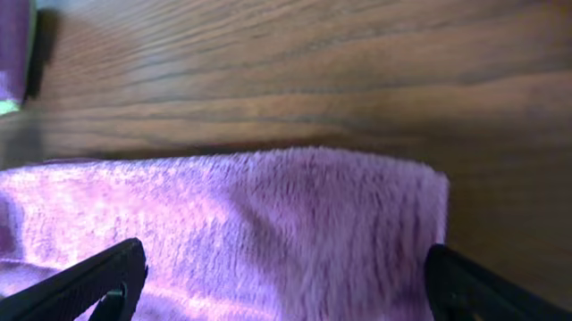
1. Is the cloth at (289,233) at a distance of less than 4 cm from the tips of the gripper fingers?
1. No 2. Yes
2. Yes
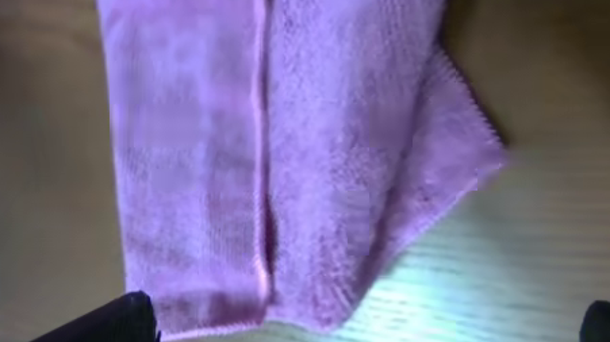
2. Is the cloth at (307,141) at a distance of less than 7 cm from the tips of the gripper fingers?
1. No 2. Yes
1. No
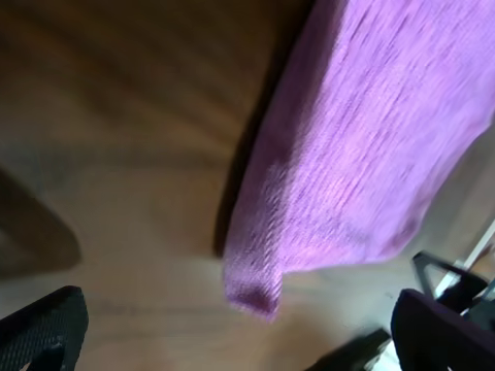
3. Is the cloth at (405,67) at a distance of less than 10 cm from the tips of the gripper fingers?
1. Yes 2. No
2. No
